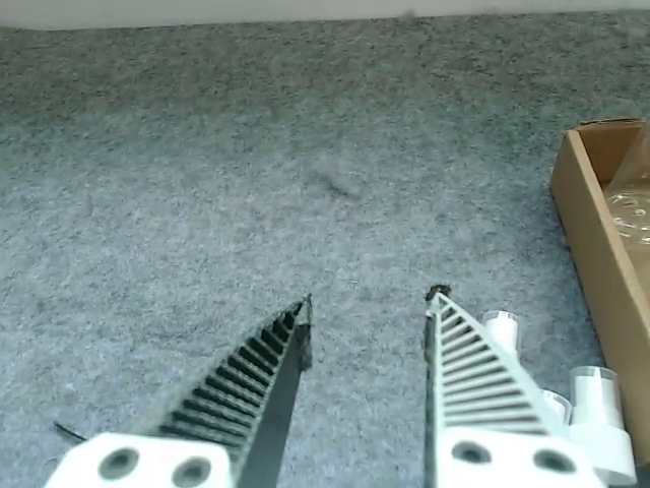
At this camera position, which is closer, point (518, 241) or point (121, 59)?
point (518, 241)

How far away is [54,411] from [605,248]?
10.47 inches

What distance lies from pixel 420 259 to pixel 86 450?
0.646 feet

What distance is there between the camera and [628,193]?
9.66 inches

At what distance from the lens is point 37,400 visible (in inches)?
8.99

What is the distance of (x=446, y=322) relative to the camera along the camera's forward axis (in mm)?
113

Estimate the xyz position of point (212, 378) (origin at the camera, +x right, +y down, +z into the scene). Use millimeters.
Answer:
(-23, 28, 96)

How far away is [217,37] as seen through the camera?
39.4 cm

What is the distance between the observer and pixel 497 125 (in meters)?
0.296

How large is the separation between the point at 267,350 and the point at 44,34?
470 millimetres

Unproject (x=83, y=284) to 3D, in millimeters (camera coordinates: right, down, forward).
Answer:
(-138, 24, 265)

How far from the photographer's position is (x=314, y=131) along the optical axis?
1.032ft

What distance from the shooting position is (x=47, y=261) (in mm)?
278

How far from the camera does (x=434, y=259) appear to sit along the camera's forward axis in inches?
9.67

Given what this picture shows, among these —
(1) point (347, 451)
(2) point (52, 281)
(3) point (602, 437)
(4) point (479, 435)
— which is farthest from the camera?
(2) point (52, 281)

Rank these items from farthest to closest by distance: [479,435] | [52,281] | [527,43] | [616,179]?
[527,43]
[52,281]
[616,179]
[479,435]

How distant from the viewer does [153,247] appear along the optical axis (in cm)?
27.4

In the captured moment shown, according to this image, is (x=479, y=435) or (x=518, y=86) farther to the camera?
(x=518, y=86)

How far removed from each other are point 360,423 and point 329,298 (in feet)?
0.210

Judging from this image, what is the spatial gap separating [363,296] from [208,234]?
10.2 cm

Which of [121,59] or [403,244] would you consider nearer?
[403,244]

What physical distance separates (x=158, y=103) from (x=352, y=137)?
0.518 ft

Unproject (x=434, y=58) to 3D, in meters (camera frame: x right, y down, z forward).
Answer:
(0.082, -0.137, 0.343)
